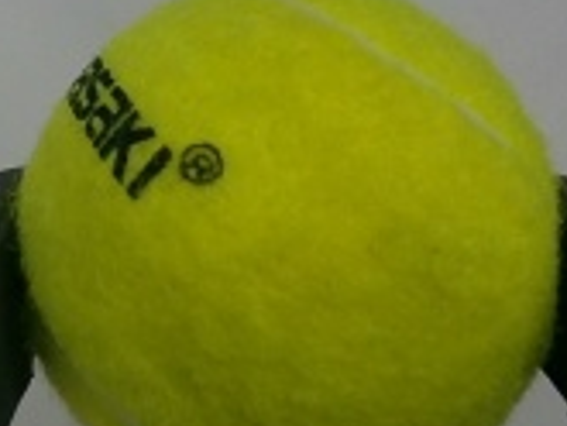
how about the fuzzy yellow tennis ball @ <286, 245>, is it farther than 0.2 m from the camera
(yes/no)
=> no
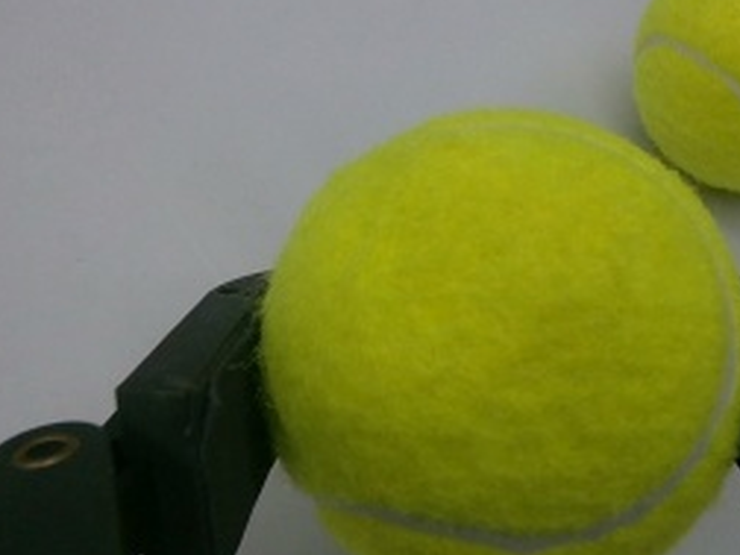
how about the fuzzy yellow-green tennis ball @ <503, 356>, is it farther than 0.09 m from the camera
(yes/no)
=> no
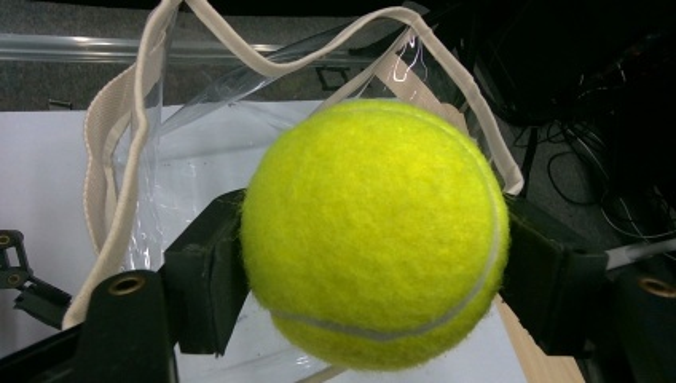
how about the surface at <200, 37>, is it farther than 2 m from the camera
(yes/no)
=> no
